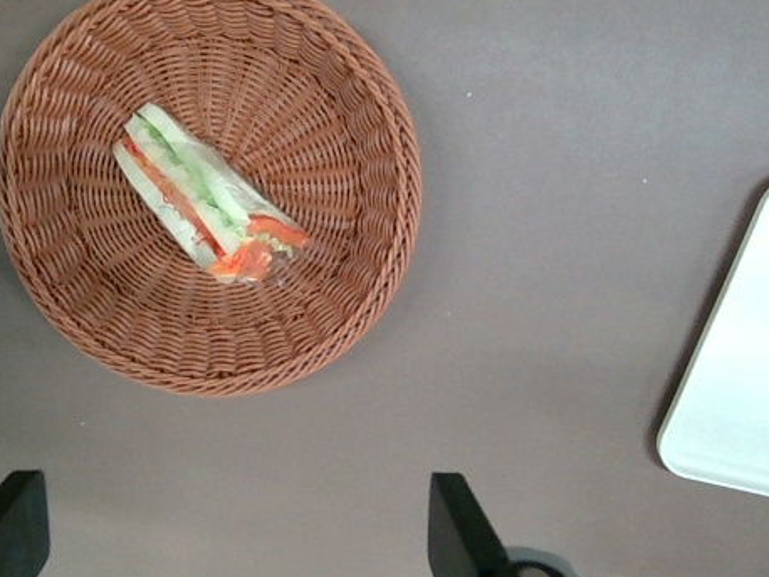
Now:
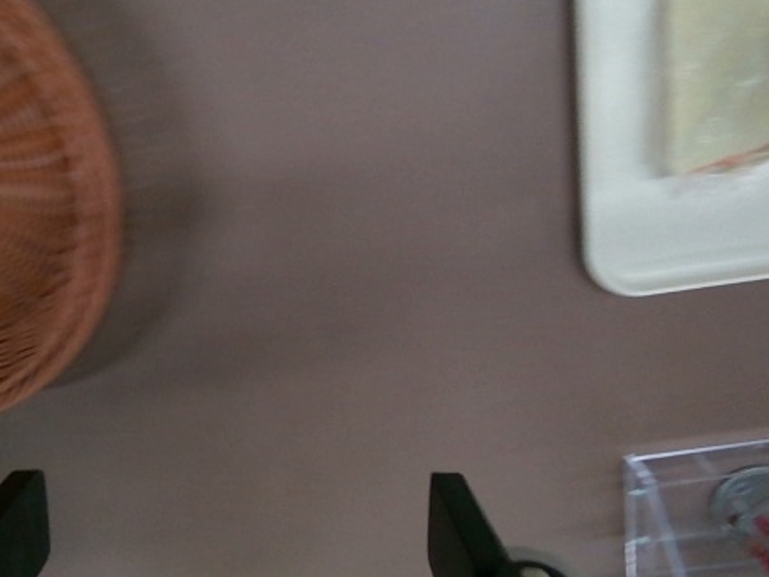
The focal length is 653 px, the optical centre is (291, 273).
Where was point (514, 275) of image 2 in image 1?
[603, 429]
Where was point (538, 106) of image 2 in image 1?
[671, 325]
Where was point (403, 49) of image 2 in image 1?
[607, 254]
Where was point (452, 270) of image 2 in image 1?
[565, 410]
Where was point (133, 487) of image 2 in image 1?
[248, 484]
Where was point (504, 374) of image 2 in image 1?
[563, 495]
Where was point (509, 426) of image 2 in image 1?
[549, 534]
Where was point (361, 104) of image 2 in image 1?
[563, 277]
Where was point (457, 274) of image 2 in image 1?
[567, 414]
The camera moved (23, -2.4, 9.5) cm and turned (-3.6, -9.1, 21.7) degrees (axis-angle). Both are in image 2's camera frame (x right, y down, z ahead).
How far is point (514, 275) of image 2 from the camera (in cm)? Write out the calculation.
Same point in image 1: (603, 429)
Lens distortion: small
Corrected for the turn = (603, 429) rotated by (3.6, 9.1, -21.7) degrees = (770, 243)
Disparity in x = 770 - 514 = 256 px
Pixels from centre = 770 - 291 = 479 px
Depth = (focal length * move right - pixels from centre * move ahead) / disparity = (653 * 23 - 479 * 9.5) / 256 = (15019 - 4550.5) / 256 = 10468.5 / 256 = 40.9 cm
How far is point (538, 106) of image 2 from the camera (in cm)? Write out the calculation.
Same point in image 1: (671, 325)
Lens distortion: small
Corrected for the turn = (671, 325) rotated by (3.6, 9.1, -21.7) degrees = (808, 106)
Disparity in x = 808 - 538 = 270 px
Pixels from centre = 808 - 291 = 517 px
Depth = (focal length * move right - pixels from centre * move ahead) / disparity = (653 * 23 - 517 * 9.5) / 270 = (15019 - 4911.5) / 270 = 10107.5 / 270 = 37.4 cm
